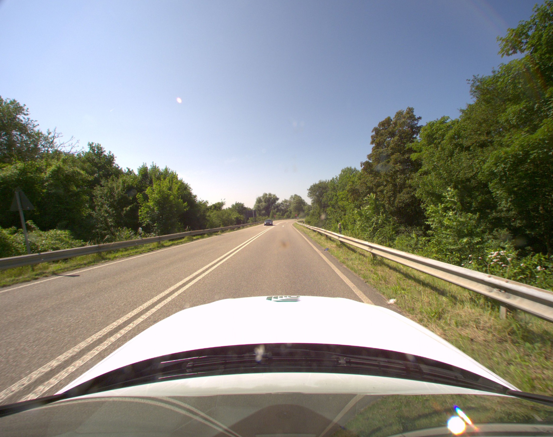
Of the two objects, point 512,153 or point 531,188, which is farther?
point 531,188

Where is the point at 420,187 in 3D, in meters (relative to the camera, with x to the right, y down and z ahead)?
(7.86, -1.68, 11.60)

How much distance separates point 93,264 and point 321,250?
9.10 meters

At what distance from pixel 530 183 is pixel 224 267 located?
11985 millimetres

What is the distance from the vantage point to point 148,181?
87.6 ft

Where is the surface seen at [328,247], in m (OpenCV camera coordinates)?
(2.32, 1.44, 9.87)

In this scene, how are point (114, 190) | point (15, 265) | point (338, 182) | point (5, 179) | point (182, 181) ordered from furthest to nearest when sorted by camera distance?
point (338, 182), point (182, 181), point (114, 190), point (5, 179), point (15, 265)

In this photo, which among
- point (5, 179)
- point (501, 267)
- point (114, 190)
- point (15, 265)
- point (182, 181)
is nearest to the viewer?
point (501, 267)

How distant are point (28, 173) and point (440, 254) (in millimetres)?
22910

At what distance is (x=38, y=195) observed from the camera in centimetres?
1328

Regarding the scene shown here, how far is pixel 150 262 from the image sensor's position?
7.74 m

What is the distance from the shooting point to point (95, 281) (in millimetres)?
5404

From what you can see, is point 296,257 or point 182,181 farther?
point 182,181

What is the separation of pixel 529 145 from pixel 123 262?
48.5 ft

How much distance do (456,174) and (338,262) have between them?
26.9ft

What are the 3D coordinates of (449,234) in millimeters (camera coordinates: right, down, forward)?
(6348, 624, 7763)

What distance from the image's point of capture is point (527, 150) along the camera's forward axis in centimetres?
705

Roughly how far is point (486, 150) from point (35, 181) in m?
25.8

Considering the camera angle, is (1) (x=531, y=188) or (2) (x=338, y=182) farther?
(2) (x=338, y=182)

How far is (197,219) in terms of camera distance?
101ft

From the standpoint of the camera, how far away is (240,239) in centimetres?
1550

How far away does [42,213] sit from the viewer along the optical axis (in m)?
13.6

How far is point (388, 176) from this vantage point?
23.9 metres
